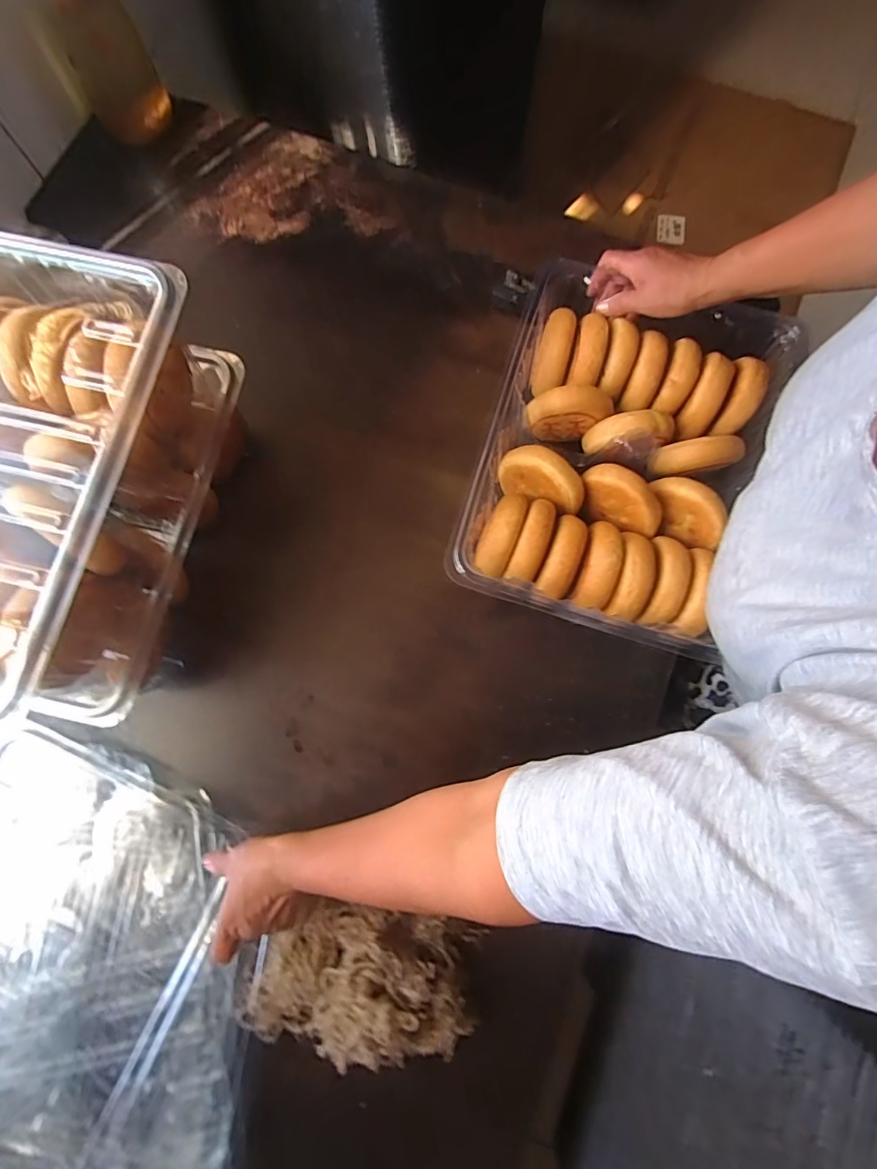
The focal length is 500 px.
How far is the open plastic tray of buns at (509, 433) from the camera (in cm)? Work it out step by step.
Opposite edges: (749, 305), (648, 646)
Physical size ≈ 40.7 cm
Apparent size = √((749 - 648)² + (646 - 305)²) = 356 px
Depth = focal length × physical size / apparent size = 500 × 40.7 / 356 = 57.2 cm
